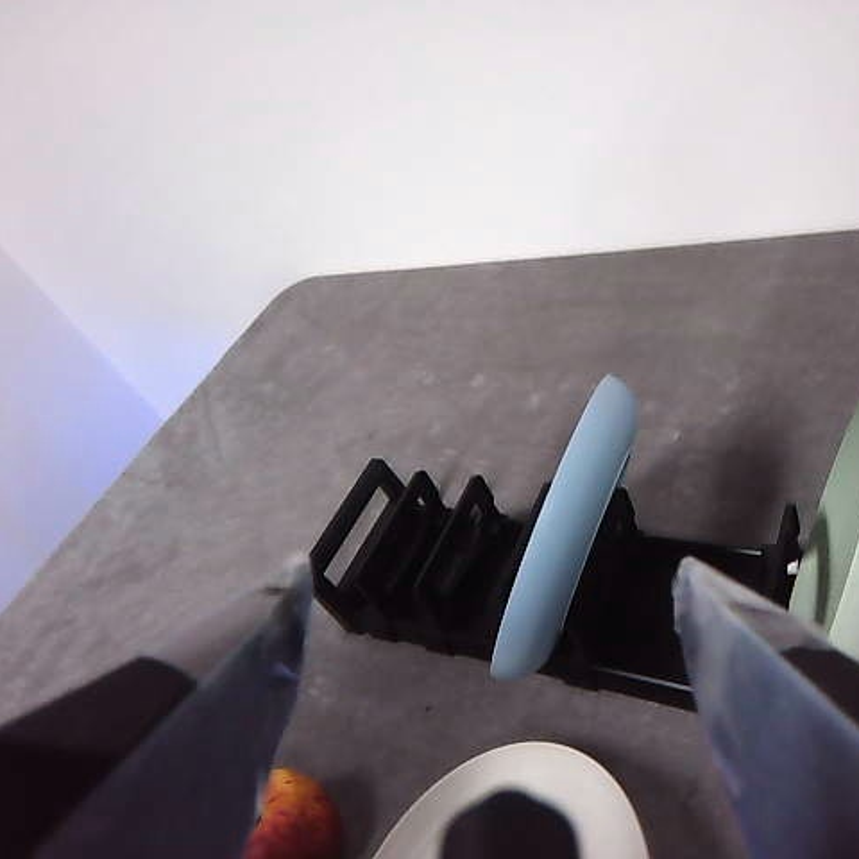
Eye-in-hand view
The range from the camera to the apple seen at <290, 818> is 48 cm.
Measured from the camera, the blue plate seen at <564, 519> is 40 cm away.
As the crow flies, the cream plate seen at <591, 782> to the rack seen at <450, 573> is 20 cm.
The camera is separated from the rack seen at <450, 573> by 61 cm.
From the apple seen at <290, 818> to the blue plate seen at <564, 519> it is 25 cm.
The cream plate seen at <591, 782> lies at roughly 46 cm from the camera.
